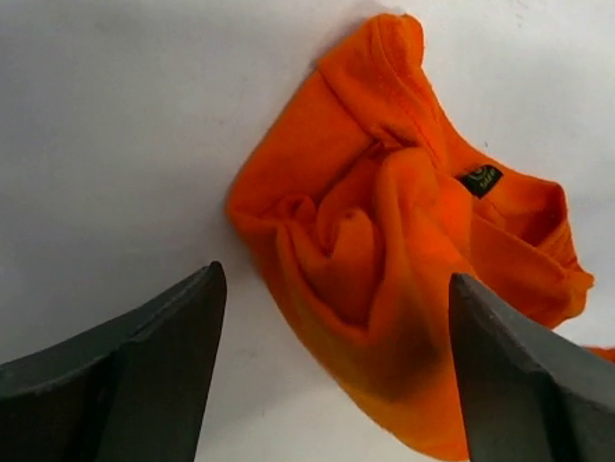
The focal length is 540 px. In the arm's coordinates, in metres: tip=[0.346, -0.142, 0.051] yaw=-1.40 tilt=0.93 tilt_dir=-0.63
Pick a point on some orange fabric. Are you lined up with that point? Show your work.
Orange fabric: at (352, 210)
Spot straight below the gripper: (324, 275)
Offset right in the picture ~ 0.014 m
Offset up in the picture ~ 0.016 m
Picture right, in the arm's axes = (cos(yaw), sin(yaw)) = (cos(-1.40), sin(-1.40)) = (0.170, -0.985)
Picture up, in the arm's axes = (-sin(yaw), cos(yaw)) = (0.985, 0.170)
Move = offset right * picture right + offset up * picture up = 0.014 * (0.170, -0.985) + 0.016 * (0.985, 0.170) = (0.018, -0.011) m
New position = tip + move = (0.346, -0.142) + (0.018, -0.011) = (0.364, -0.153) m
Length of the move = sqrt(0.018**2 + (-0.011)**2) = 0.021 m
Lined up (within 0.02 m)? 0.021 >= 0.02, so no
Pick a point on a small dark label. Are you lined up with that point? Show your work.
Small dark label: at (485, 178)
Spot straight below the gripper: (324, 275)
Offset right in the picture ~ 0.098 m
Offset up in the picture ~ 0.011 m
Picture right, in the arm's axes = (cos(yaw), sin(yaw)) = (cos(-1.40), sin(-1.40)) = (0.170, -0.985)
Picture up, in the arm's axes = (-sin(yaw), cos(yaw)) = (0.985, 0.170)
Move = offset right * picture right + offset up * picture up = 0.098 * (0.170, -0.985) + 0.011 * (0.985, 0.170) = (0.027, -0.095) m
New position = tip + move = (0.346, -0.142) + (0.027, -0.095) = (0.373, -0.237) m
Length of the move = sqrt(0.027**2 + (-0.095)**2) = 0.099 m
Lined up (within 0.02 m)? 0.099 >= 0.02, so no
